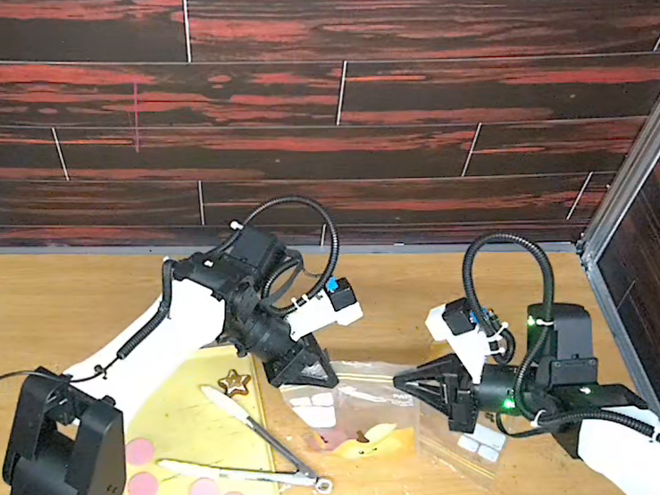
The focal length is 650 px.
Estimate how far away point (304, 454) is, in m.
0.959
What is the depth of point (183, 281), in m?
0.669
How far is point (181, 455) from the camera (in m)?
0.967
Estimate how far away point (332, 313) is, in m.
0.777
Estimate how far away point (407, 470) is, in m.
0.941
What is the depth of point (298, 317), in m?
0.787
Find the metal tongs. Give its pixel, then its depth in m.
(296, 474), 0.910 m
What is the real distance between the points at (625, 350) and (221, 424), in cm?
71.8
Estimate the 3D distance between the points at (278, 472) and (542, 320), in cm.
42.4
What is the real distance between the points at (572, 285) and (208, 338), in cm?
81.1
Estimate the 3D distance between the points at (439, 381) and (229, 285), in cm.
28.3
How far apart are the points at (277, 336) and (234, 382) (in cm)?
26.4
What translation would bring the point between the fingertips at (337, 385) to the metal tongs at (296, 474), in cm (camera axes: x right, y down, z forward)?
-4.7, 13.1, 6.3
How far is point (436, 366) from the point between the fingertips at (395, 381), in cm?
6.1
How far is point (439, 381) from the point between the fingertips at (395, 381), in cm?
6.9
